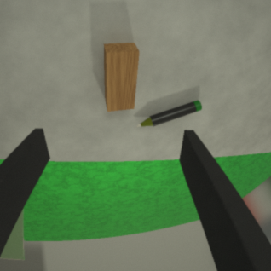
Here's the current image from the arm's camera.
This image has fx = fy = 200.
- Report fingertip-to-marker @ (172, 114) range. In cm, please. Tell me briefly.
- 20.6 centimeters from the fingertips.
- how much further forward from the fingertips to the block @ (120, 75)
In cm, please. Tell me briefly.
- 12.7 centimeters from the fingertips.
